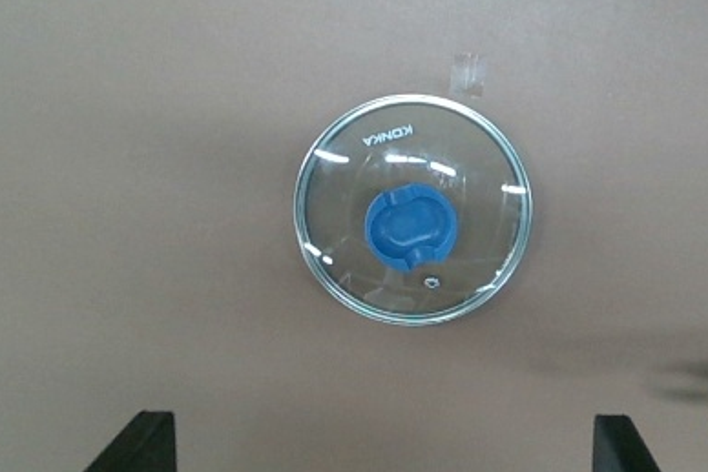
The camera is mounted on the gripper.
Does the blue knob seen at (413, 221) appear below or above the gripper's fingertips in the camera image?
The blue knob seen at (413, 221) appears above the gripper's fingertips in the camera image.
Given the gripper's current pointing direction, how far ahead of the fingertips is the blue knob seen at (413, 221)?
Still 30.4 centimetres.
